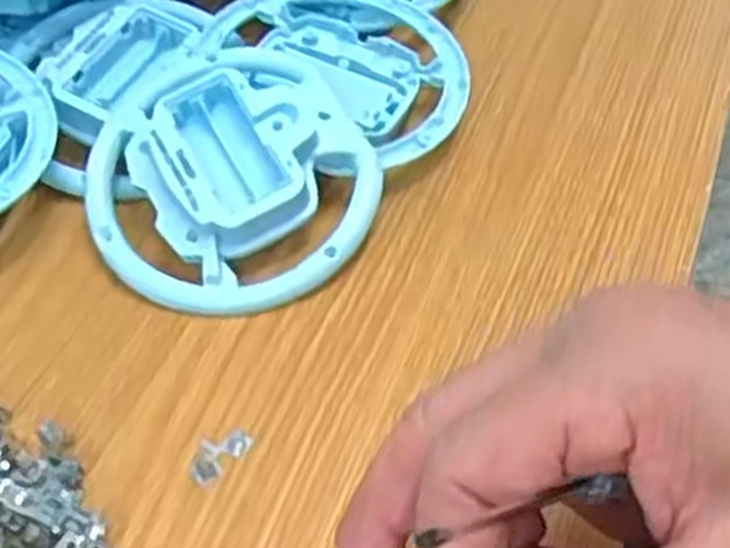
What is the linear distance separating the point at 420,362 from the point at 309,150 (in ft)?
0.28

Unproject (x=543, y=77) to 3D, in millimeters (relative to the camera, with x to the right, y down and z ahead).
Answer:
(75, -83, 434)

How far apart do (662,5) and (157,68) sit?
0.23 m

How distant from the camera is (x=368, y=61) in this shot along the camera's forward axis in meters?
0.42

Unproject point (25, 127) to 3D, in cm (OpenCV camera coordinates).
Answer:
(-12.5, -5.4, 38.1)

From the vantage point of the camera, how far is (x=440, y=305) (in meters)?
0.35

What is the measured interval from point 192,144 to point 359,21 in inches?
4.33

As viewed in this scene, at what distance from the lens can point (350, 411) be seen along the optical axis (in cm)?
31.7

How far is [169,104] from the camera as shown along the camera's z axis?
0.36m

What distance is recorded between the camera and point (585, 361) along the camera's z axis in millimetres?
204

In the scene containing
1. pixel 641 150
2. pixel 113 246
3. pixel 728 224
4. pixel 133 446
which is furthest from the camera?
pixel 728 224

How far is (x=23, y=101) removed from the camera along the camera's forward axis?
386mm

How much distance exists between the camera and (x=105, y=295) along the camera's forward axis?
0.36m

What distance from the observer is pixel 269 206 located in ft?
1.13

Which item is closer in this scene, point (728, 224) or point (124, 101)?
point (124, 101)

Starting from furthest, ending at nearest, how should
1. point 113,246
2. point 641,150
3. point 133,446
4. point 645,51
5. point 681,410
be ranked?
point 645,51 > point 641,150 > point 113,246 > point 133,446 > point 681,410

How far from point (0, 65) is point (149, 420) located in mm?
162

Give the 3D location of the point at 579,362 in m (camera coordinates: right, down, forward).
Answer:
(0.043, 0.018, 0.204)

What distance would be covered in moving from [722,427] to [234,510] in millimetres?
153

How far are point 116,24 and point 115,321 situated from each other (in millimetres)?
134

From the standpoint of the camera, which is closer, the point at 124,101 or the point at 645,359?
the point at 645,359

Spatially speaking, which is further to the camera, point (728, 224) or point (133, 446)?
point (728, 224)

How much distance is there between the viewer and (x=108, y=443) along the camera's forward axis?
314mm
